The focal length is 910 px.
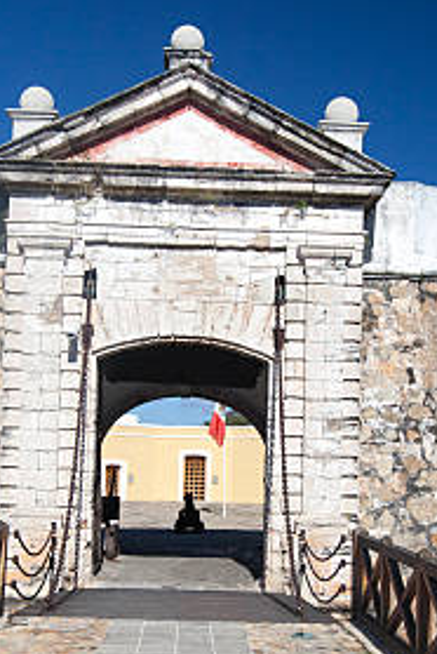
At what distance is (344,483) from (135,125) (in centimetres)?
422

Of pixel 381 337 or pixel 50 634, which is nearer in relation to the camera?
pixel 50 634

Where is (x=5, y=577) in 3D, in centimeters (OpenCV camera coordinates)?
(-205, 241, 856)

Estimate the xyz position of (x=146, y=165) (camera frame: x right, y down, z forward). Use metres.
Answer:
(-0.73, -1.62, 9.32)

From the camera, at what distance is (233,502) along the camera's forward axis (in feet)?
90.9

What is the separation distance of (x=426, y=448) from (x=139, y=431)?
19408 mm

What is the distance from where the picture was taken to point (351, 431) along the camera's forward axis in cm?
907

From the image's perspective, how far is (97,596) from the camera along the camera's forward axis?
28.8 feet

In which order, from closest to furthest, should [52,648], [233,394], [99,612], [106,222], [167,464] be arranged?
[52,648]
[99,612]
[106,222]
[233,394]
[167,464]

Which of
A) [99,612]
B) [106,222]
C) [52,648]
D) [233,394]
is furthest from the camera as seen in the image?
[233,394]

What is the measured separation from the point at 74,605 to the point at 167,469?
19.8m

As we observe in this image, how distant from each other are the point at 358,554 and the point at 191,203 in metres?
3.88

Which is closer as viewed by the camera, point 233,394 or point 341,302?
point 341,302

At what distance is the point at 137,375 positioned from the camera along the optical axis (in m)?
12.8

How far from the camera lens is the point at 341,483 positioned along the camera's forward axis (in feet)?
29.6

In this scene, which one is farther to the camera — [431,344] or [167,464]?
[167,464]

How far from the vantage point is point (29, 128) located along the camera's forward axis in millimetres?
9513

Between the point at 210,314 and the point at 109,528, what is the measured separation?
4.26 meters

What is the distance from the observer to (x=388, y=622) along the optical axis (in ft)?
23.9

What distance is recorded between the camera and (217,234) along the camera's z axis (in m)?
9.38

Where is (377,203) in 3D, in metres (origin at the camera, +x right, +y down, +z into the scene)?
(1.66, -1.29, 9.68)

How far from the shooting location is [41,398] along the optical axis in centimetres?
901

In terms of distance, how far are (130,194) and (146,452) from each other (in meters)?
19.3
